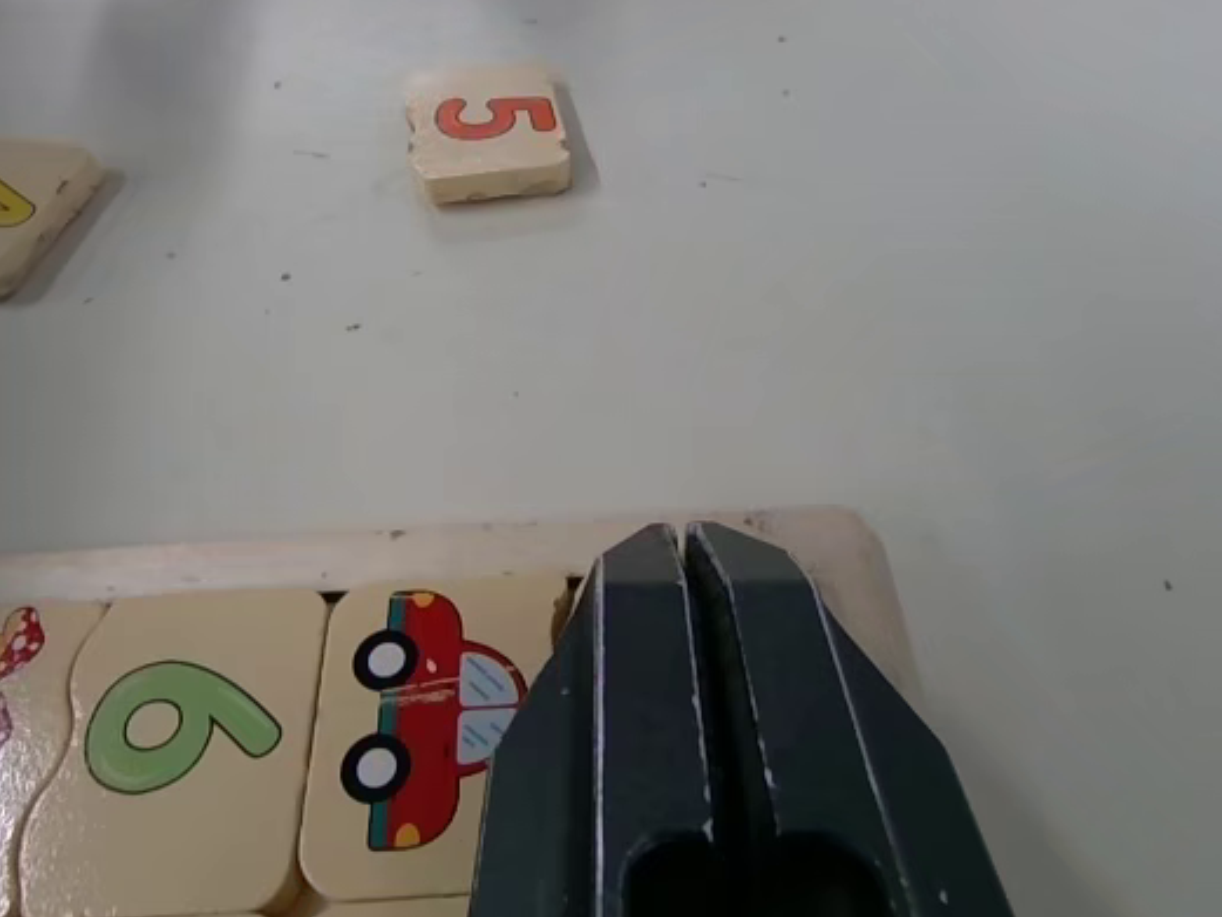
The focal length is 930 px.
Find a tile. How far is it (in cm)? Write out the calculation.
Location: (167, 814)
Endpoints: (153, 916), (188, 594)
Apparent size = √((188 − 153)² + (916 − 594)²) = 324 px
Real size ≈ 3.6 cm
Distance from the camera = focal length × real size / apparent size = 930 × 3.6 / 324 = 10.3 cm
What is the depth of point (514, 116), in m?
0.16
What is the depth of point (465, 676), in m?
0.10
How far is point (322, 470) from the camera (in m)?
0.12
